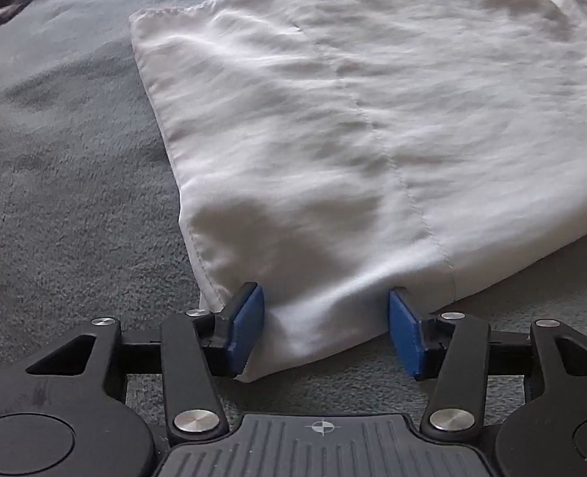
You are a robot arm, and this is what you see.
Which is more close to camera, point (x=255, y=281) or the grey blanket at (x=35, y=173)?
Point (x=255, y=281).
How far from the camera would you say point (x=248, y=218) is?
About 0.167 m.
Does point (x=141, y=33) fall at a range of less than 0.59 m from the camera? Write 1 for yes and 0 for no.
1
